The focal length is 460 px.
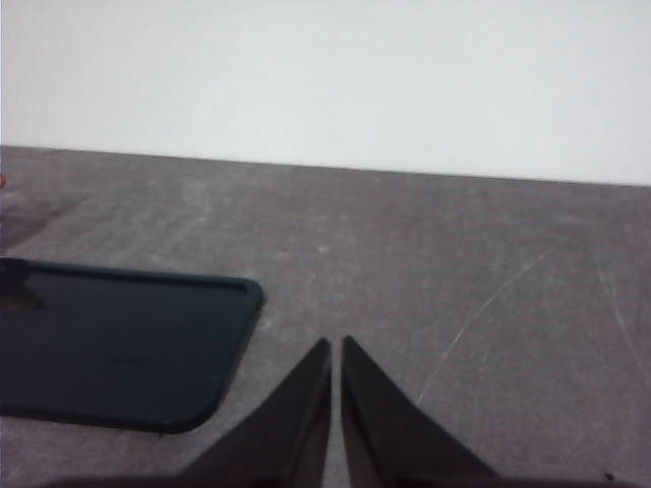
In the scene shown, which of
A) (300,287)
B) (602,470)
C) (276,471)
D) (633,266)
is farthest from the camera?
(633,266)

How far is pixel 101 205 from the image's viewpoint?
0.560m

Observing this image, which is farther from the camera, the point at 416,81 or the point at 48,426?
the point at 416,81

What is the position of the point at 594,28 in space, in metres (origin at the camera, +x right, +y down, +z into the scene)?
(0.344, -0.282, 0.605)

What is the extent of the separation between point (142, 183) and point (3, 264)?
0.769ft

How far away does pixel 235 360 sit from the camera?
328mm

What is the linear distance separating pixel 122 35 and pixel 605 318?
0.704m

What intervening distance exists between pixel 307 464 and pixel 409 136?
2.125ft

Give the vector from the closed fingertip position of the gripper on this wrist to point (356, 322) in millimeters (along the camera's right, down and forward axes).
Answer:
(18, 36, 251)

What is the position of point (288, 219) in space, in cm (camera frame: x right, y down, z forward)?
(-5.4, -2.8, 54.7)

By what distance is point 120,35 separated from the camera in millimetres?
666

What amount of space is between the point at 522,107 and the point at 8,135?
0.806 meters

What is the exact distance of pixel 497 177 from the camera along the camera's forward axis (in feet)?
2.318

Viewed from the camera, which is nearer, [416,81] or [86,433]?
[86,433]

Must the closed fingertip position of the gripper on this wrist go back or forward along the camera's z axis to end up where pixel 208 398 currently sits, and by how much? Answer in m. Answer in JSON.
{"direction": "forward", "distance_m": 0.167}

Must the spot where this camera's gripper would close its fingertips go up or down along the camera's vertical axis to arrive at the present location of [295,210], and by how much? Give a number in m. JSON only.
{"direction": "up", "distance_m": 0.069}

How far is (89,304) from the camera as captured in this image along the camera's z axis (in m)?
0.379

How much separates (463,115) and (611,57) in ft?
0.664

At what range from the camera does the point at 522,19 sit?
1.998 feet

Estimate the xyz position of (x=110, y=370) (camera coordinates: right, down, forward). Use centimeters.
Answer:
(-15.1, 8.7, 31.1)

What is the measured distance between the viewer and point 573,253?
0.494m

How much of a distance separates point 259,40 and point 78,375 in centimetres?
51.3

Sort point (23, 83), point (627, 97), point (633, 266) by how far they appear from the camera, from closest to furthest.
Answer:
point (633, 266) < point (627, 97) < point (23, 83)

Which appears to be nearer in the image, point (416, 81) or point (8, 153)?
point (416, 81)

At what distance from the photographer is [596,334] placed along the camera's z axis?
37.1 centimetres

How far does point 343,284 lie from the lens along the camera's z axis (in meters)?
0.424

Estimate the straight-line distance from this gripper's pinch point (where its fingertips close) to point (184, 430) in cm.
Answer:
19.4
